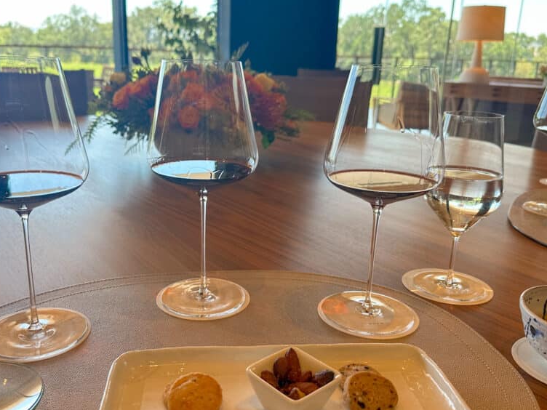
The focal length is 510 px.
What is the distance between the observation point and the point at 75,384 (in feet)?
1.76

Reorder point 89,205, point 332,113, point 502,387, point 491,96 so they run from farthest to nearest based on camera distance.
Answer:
1. point 491,96
2. point 332,113
3. point 89,205
4. point 502,387

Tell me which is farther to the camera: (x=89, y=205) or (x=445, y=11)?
(x=445, y=11)

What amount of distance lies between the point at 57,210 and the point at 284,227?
0.51 meters

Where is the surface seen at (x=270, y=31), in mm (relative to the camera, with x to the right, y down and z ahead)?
(-44, -2001, 5951)

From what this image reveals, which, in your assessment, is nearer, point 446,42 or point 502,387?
point 502,387

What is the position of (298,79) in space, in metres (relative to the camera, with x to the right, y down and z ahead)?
(0.14, -0.73, 3.03)

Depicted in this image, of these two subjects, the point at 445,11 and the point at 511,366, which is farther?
the point at 445,11

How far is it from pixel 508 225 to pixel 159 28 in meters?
1.15

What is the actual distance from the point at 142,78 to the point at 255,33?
465 cm

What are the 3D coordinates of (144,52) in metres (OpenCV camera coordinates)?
(-0.41, -0.48, 1.60)

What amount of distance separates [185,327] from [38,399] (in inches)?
8.3

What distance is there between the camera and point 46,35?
4.73 metres

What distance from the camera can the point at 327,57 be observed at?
21.5ft

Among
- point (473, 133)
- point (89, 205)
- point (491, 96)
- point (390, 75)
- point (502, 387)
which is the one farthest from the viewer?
point (491, 96)

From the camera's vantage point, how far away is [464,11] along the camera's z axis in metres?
6.76

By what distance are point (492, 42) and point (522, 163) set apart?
7.13m

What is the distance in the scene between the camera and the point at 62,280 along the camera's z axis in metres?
0.79

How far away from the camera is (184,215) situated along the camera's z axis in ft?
3.68

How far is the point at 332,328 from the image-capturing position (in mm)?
688

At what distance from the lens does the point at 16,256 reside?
0.86 m

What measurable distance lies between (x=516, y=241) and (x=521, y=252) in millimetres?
62

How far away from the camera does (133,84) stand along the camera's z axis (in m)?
1.45
